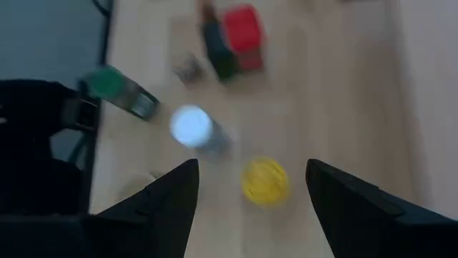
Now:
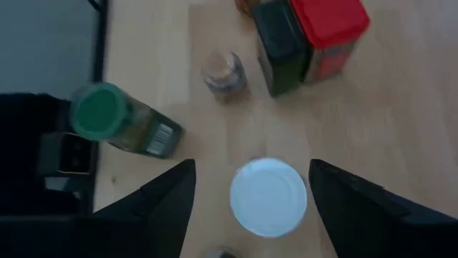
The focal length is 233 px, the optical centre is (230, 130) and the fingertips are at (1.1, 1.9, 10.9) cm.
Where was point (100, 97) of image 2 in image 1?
[106, 73]
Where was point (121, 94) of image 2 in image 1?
[119, 73]
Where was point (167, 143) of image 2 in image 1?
[147, 109]
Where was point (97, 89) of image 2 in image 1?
[104, 68]
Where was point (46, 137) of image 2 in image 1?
[68, 101]
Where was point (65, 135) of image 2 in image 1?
[81, 101]
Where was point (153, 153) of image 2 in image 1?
[138, 113]
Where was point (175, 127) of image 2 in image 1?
[153, 99]
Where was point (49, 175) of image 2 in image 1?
[67, 127]
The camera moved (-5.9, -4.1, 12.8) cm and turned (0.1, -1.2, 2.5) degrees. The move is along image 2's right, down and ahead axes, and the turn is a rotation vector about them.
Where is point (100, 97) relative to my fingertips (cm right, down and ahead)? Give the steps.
Same point in image 1: (106, 73)
Lens distortion: small
With the camera's turn undone = (106, 73) rotated by (-0.1, 1.2, -2.5) degrees = (110, 79)
Disparity in y = 79 - 97 = -18 px
Pixels from centre = 79 - 130 = -51 px
Depth = (focal length * move down - pixels from centre * move ahead) / disparity = (233 * (-4.1) - (-51) * 12.8) / (-18) = (-955.3 - (-652.8)) / (-18) = -302.5 / (-18) = 16.8 cm
Right of the camera = (x - centre x) * depth / focal length = (100 - 230) * 16.8 / 233 = -9.4 cm
Down from the camera = (y - centre y) * depth / focal length = (97 - 130) * 16.8 / 233 = -2.4 cm
From the fingertips = (right, down, depth) - fingertips = (-9.4, -2.4, 16.8) - (1.1, 1.9, 10.9) = (-10.5, -4.3, 5.9) cm
Between the fingers? no
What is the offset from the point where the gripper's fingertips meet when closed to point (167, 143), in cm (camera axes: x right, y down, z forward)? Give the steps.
Same point in image 1: (147, 109)
Lens distortion: small
With the camera's turn undone = (147, 109) rotated by (-0.1, 1.2, -2.5) degrees = (152, 113)
Disparity in y = 113 - 143 = -30 px
Pixels from centre = 113 - 130 = -17 px
Depth = (focal length * move down - pixels from centre * move ahead) / disparity = (233 * (-4.1) - (-17) * 12.8) / (-30) = (-955.3 - (-217.6)) / (-30) = -737.7 / (-30) = 24.6 cm
Right of the camera = (x - centre x) * depth / focal length = (167 - 230) * 24.6 / 233 = -6.7 cm
Down from the camera = (y - centre y) * depth / focal length = (143 - 130) * 24.6 / 233 = 1.4 cm
From the fingertips = (right, down, depth) - fingertips = (-6.7, 1.4, 24.6) - (1.1, 1.9, 10.9) = (-7.8, -0.5, 13.7) cm
Between the fingers? no
